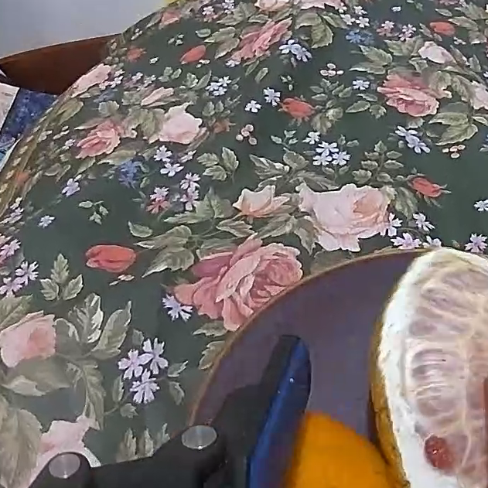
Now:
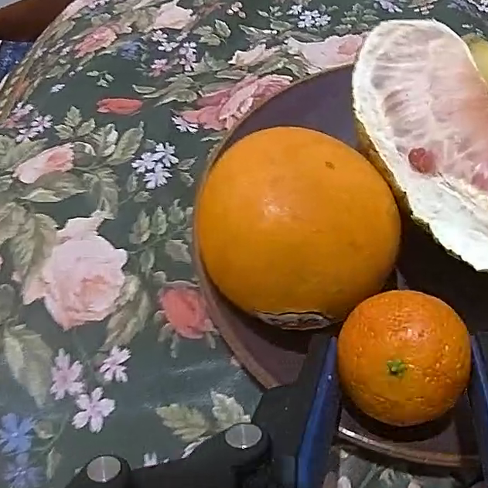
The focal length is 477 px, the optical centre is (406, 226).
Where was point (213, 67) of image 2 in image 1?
[216, 212]
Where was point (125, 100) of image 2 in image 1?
[118, 248]
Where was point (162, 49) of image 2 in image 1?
[164, 172]
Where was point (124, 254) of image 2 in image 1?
hidden
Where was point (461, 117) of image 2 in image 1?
[480, 413]
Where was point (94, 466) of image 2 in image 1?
on the gripper
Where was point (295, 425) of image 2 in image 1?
on the gripper
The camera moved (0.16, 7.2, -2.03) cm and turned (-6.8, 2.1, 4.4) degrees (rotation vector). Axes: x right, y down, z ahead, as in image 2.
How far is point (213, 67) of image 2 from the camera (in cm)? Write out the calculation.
Same point in image 1: (216, 212)
Lens distortion: too large to triangulate
Depth ≈ 27.4 cm
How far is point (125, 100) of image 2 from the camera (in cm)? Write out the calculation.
Same point in image 1: (118, 248)
Lens distortion: too large to triangulate
Depth ≈ 23.2 cm
